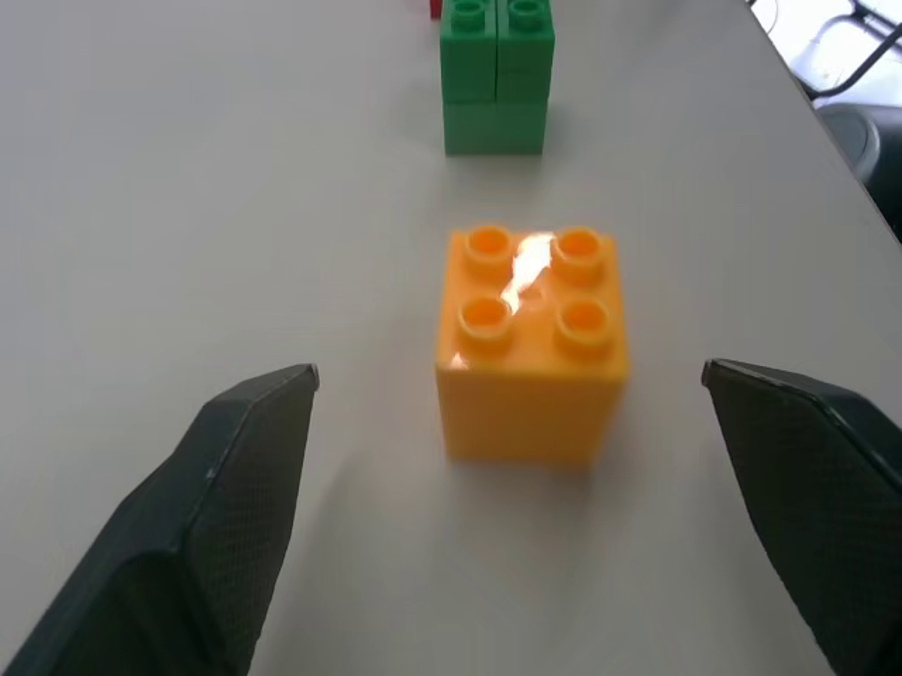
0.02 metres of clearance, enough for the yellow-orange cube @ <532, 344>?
Nope

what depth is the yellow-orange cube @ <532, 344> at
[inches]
Approximately 3.6 inches.

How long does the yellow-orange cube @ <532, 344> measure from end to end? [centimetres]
I'd guess 4.5 centimetres.

